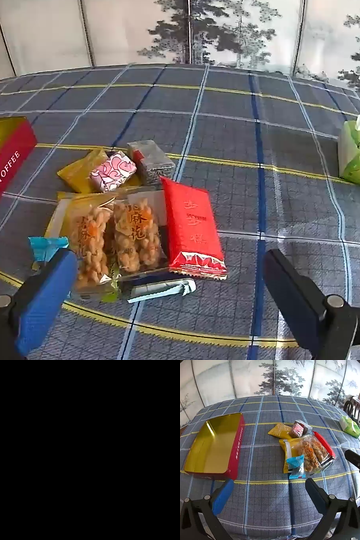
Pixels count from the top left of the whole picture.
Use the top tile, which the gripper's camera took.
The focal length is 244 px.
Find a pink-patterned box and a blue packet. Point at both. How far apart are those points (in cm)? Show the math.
Pink-patterned box: pixel (113, 176), depth ~ 25.9 cm
Blue packet: pixel (46, 246), depth ~ 19.6 cm
Difference in the image plane ~ 8.3 cm
Depth difference = 25.9 - 19.6 = 6.3 cm
Total distance = sqrt(difference in the image plane**2 + depth difference**2) = sqrt(8.3**2 + 6.3**2) = 10.4 cm
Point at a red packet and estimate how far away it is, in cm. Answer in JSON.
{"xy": [193, 230], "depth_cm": 21.5}
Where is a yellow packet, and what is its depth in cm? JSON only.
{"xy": [81, 171], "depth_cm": 29.0}
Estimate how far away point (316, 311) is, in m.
0.059
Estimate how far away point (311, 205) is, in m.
0.254
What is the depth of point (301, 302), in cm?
6.7
